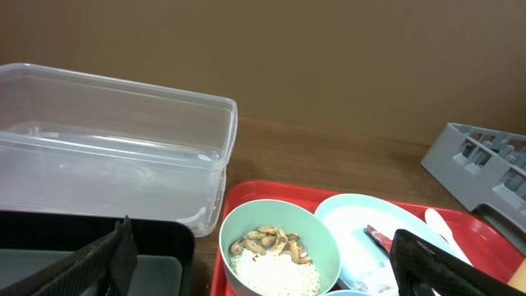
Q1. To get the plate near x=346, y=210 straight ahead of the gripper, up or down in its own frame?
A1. down

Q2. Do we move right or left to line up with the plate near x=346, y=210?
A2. right

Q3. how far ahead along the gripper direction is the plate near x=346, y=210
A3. 9.1in

